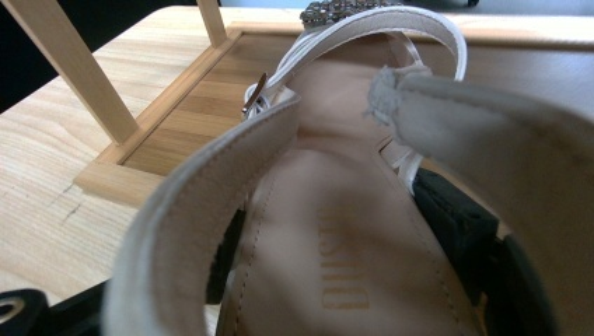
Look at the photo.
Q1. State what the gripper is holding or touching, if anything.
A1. The black gripper parts are on either side of the sandal and appear to be gripping it.

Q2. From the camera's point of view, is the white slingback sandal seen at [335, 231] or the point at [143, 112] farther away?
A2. point at [143, 112]

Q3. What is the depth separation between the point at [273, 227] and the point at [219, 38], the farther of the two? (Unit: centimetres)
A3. 21.2

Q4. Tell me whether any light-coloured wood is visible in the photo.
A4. Yes, there is light-coloured wood in the photo.

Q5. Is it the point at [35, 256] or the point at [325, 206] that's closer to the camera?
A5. point at [325, 206]

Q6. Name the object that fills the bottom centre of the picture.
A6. It is a sandal with a beige insole and pale straps.

